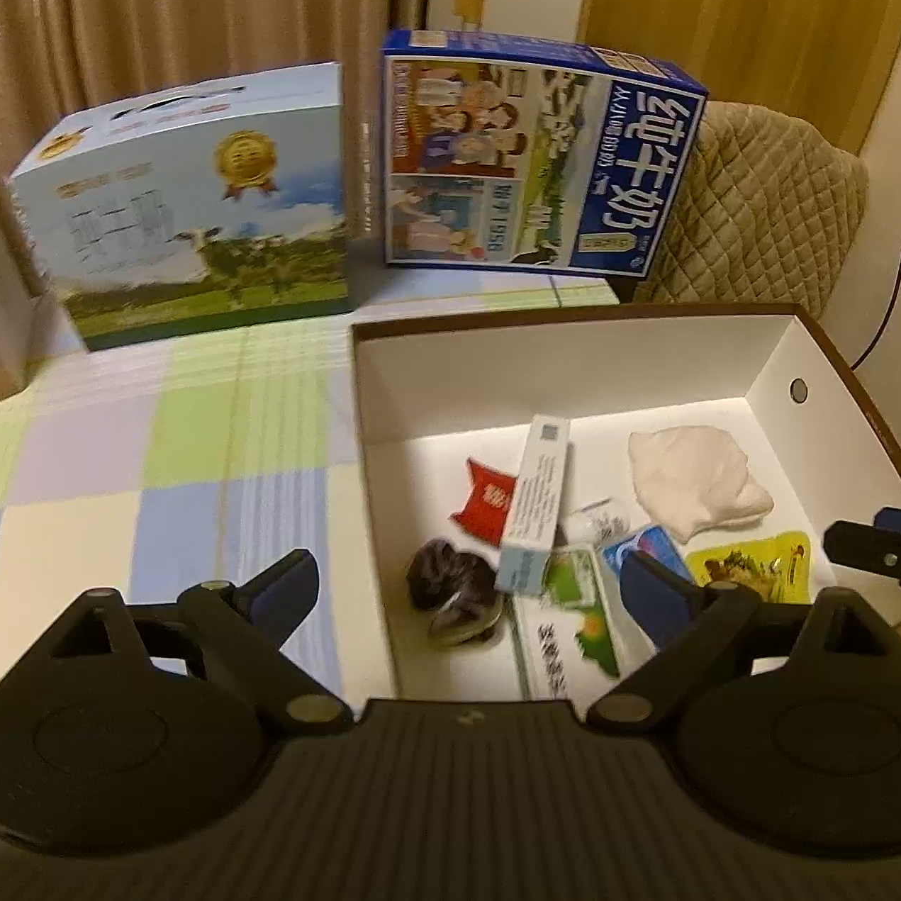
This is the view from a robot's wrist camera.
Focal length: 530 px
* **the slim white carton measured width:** 2.7 cm
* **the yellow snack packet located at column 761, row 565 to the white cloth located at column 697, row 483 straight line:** 8.0 cm
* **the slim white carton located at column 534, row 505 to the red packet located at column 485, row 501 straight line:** 5.3 cm
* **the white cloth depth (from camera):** 34.6 cm
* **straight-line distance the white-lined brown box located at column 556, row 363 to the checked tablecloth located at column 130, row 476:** 32.6 cm
